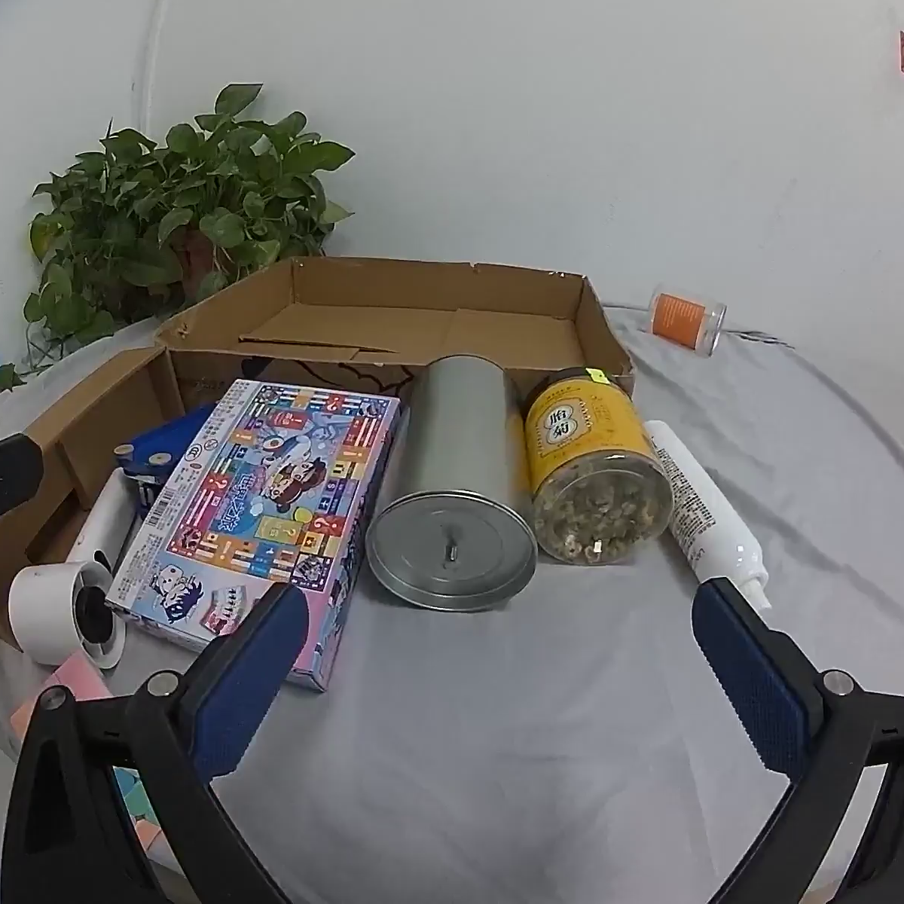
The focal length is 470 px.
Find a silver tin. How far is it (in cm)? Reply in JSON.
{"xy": [460, 498], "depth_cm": 20.4}
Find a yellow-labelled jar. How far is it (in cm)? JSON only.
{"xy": [596, 468], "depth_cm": 24.3}
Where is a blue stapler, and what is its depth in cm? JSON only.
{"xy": [155, 456], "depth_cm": 23.2}
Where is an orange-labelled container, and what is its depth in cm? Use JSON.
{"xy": [686, 321], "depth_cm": 62.0}
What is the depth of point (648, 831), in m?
0.143
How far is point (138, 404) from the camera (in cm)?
30.7
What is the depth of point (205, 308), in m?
0.426
